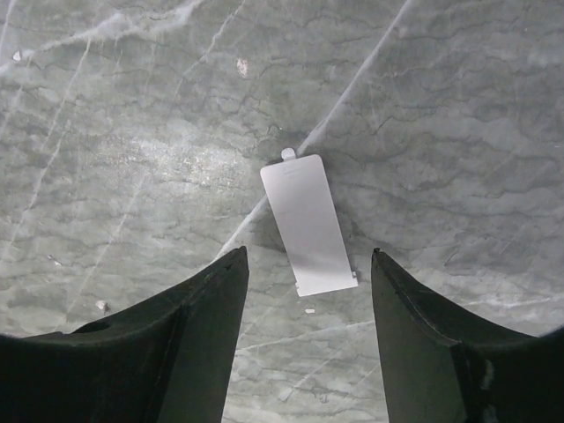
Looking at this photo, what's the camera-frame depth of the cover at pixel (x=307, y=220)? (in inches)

Approximately 6.0 inches.

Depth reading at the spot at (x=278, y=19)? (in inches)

Approximately 4.9 inches.

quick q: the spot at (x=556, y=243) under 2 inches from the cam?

No.

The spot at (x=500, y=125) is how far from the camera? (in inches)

Approximately 5.1 inches.

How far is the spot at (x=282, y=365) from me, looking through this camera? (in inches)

Approximately 7.6 inches.

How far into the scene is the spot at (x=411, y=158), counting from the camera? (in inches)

Approximately 5.4 inches.

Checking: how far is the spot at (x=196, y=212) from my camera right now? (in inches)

Approximately 6.3 inches.

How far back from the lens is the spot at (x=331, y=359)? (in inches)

Approximately 7.4 inches.

